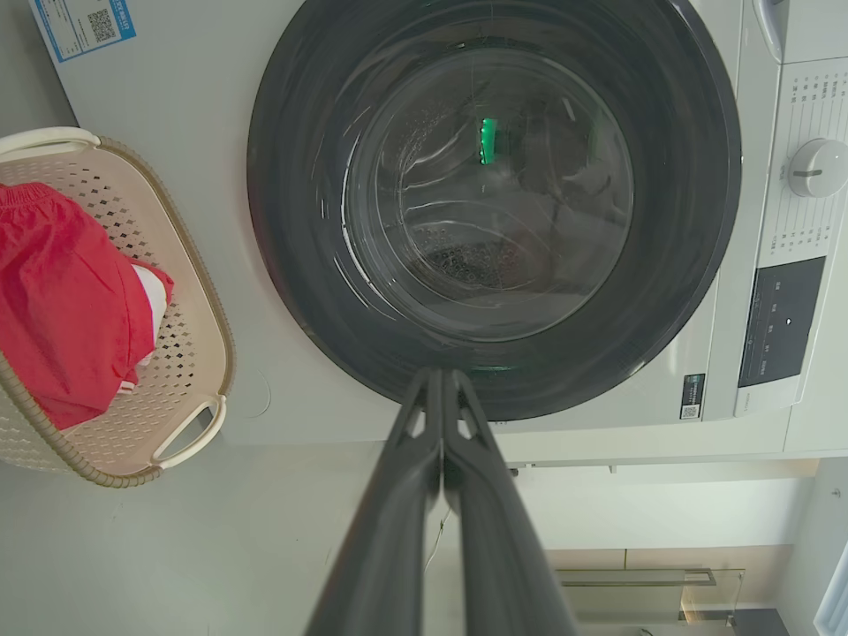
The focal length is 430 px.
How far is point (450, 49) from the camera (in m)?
0.397
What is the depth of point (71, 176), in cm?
35.2
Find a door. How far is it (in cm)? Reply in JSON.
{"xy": [493, 204], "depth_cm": 48.6}
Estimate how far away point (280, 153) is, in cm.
40.2
